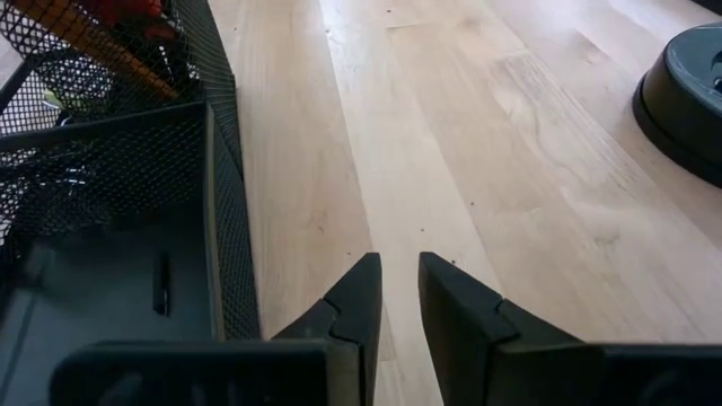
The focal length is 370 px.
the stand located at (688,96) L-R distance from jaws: right 14.8cm
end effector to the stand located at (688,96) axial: 8.8cm
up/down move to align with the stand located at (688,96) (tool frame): up 4.3cm
